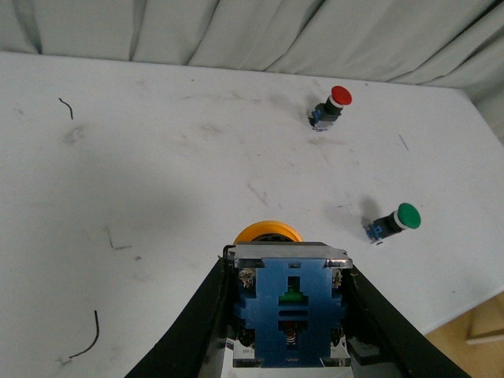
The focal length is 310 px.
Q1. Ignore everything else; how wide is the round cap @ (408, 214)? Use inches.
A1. 1.5 inches

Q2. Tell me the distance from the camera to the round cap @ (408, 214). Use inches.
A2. 16.8 inches

